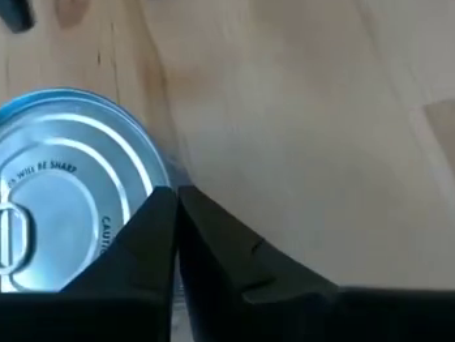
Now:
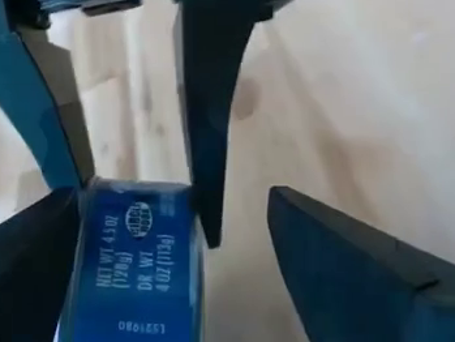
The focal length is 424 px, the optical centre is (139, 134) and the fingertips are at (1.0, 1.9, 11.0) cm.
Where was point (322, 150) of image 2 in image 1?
[143, 75]
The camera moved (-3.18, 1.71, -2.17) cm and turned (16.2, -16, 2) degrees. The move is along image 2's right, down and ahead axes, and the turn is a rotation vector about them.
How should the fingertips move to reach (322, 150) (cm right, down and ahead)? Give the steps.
In image 1: (143, 75)
Lens distortion: small
Corrected for the turn = (143, 75) rotated by (-16.2, 16, -2) degrees = (266, 194)
Parallax in x = 266 - 322 = -56 px
Pixels from centre = 266 - 139 = 127 px
Depth = (focal length * move right - pixels from centre * move ahead) / parallax = (424 * (-3.18) - 127 * (-2.17)) / (-56) = (-1348.32 - (-275.59)) / (-56) = -1072.73 / (-56) = 19.2 cm
Right of the camera = (x - centre x) * depth / focal length = (322 - 139) * 19.2 / 424 = 8.3 cm
Down from the camera = (y - centre y) * depth / focal length = (150 - 134) * 19.2 / 424 = 0.7 cm
Offset = (right, down, depth) - fingertips = (8.3, 0.7, 19.2) - (1.0, 1.9, 11.0) = (7.3, -1.2, 8.2) cm
Between the fingers? no
